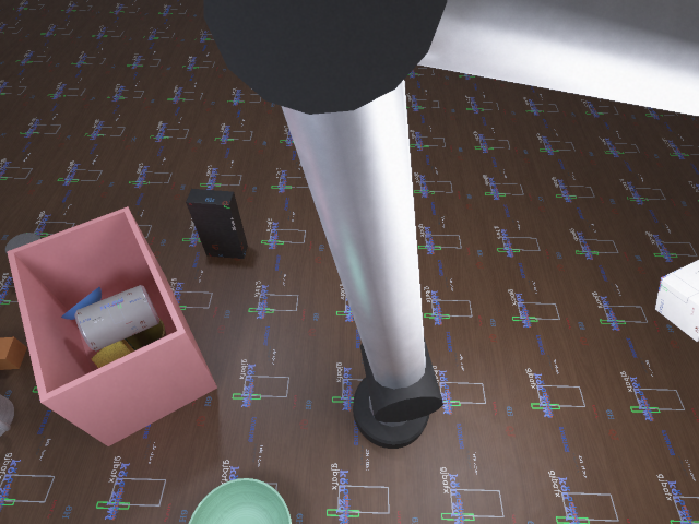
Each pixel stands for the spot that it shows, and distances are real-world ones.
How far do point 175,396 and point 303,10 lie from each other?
0.738 m

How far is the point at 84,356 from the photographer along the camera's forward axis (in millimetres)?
857

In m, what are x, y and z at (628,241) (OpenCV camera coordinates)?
(0.671, -0.049, 1.077)

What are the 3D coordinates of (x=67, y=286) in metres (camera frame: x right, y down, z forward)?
(-0.538, 0.047, 0.854)

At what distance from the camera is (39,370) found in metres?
0.625

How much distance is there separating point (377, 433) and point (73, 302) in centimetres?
64.5

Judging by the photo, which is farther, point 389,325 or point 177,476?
point 177,476

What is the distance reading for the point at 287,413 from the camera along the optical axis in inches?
32.11

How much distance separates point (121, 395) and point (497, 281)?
766mm

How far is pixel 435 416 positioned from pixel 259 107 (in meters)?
1.031

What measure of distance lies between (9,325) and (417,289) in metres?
0.891

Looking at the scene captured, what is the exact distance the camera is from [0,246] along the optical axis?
1032mm

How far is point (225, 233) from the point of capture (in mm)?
953

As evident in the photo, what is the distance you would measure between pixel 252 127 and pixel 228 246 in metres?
0.485

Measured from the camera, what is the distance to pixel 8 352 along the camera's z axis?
2.718ft

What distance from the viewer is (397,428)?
76.9 cm

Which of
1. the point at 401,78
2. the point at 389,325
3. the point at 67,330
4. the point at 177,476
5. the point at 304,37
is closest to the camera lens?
the point at 304,37

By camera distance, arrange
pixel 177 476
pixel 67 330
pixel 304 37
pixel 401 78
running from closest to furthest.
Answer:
pixel 304 37, pixel 401 78, pixel 177 476, pixel 67 330

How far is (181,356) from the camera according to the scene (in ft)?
2.309

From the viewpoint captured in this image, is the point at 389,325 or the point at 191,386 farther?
the point at 191,386

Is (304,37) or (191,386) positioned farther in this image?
(191,386)

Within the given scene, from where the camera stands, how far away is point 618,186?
1193mm

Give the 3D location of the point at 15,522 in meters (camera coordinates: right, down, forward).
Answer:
(-0.525, 0.410, 0.705)
